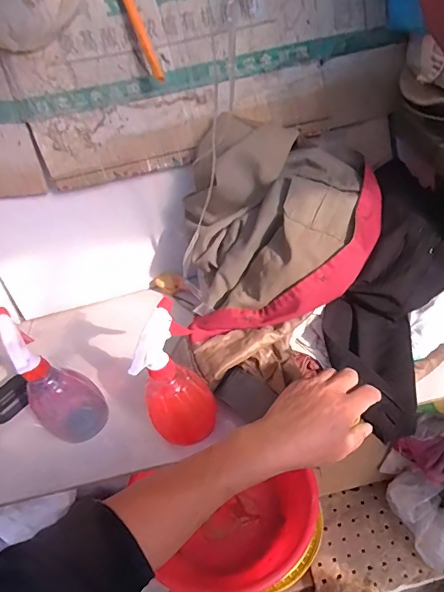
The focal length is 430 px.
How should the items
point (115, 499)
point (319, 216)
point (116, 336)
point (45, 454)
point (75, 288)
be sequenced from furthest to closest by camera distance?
1. point (75, 288)
2. point (116, 336)
3. point (45, 454)
4. point (319, 216)
5. point (115, 499)

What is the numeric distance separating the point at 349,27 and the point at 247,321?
45.6cm

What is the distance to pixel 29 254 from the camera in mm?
810

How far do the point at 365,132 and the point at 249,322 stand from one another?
400 millimetres

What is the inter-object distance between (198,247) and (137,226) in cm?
16.1

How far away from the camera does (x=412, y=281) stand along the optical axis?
558 millimetres

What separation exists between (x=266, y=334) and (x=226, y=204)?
0.202 metres

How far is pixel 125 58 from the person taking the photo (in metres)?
0.697

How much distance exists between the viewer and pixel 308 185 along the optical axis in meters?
0.597

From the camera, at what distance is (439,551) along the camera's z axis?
0.901 meters

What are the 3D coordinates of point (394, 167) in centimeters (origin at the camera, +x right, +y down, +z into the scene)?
(30.7, -21.9, 75.2)

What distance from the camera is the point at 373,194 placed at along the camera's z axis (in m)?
0.610

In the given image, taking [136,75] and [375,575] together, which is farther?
[375,575]

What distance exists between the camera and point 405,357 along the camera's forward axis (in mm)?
544

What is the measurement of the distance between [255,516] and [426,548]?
45.8cm

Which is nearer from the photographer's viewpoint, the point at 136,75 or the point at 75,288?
the point at 136,75

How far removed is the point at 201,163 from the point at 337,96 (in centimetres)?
23.7

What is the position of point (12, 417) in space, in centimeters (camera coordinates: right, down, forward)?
(-31.3, 19.3, 68.6)

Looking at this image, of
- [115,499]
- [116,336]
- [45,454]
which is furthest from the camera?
[116,336]

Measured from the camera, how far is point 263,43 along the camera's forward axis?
2.228 feet

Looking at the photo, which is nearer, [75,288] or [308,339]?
[308,339]

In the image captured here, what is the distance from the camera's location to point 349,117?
71.8 cm

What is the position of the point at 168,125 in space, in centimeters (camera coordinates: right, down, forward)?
(-7.3, -25.1, 72.5)
